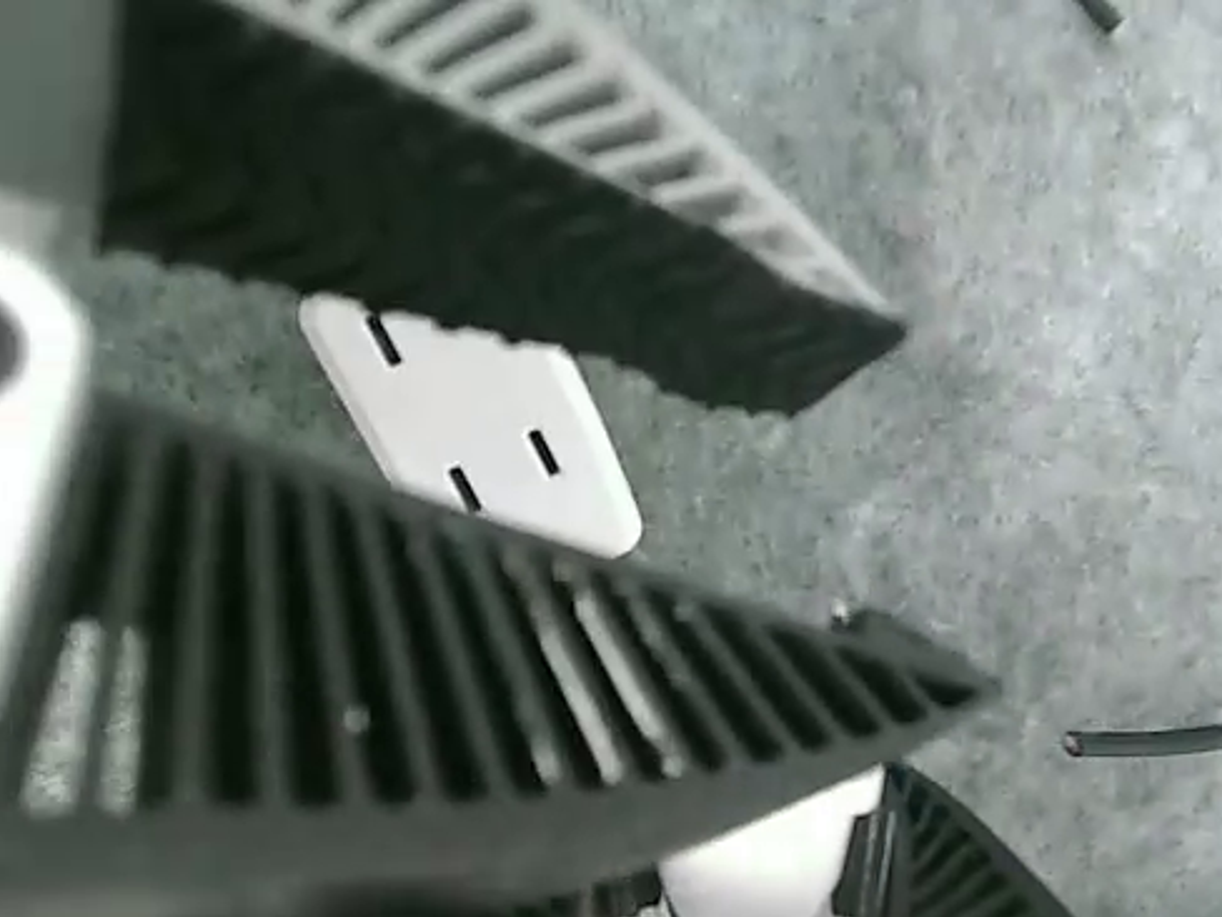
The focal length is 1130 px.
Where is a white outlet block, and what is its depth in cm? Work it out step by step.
Pixel: (482, 424)
Edge pixels: (323, 367), (620, 466)
Apparent size = √((620 − 323)² + (466 − 367)²) = 313 px
Real size ≈ 4.7 cm
Depth = focal length × real size / apparent size = 1130 × 4.7 / 313 = 17.0 cm
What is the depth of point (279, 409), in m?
0.17
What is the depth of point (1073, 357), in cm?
20.0
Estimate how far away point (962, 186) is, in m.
0.19
